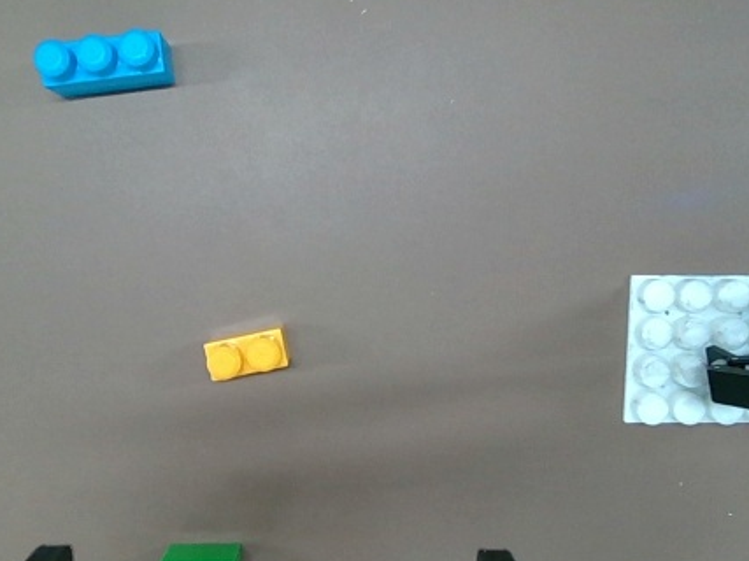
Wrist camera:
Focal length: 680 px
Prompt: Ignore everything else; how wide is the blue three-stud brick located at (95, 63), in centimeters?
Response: 4.6 cm

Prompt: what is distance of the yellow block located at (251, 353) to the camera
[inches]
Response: 21.2 in

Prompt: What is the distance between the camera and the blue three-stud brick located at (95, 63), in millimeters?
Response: 504 mm

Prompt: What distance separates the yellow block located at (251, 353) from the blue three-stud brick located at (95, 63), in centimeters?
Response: 24.7 cm

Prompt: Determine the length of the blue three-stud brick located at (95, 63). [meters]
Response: 0.099 m

